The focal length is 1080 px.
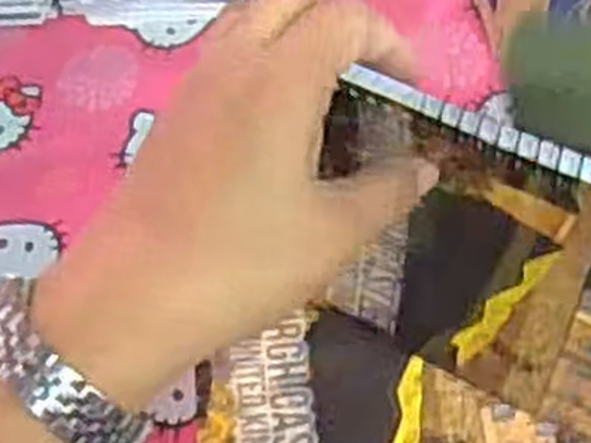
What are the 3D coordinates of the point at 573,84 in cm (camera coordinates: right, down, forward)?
(7.7, -3.8, 29.7)

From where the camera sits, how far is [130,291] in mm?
288

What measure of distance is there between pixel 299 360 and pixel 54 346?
176 millimetres

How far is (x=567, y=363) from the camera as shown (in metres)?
0.394

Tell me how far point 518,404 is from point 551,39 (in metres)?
0.178

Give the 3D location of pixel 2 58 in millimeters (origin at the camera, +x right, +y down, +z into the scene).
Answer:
(-229, -127, 835)

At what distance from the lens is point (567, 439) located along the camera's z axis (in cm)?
41.9

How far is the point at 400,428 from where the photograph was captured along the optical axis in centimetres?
42.6

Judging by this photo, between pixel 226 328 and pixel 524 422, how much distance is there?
171 mm

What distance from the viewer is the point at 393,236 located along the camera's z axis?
16.00 inches

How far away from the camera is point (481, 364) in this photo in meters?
0.423

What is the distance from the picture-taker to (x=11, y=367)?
28.1cm

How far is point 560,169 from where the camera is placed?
311 millimetres

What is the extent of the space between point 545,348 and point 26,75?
54.6 cm

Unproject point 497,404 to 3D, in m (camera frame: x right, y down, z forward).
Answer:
(0.079, 0.071, 0.429)

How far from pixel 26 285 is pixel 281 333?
171mm

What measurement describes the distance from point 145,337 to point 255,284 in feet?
0.111

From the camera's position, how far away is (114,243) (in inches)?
11.51
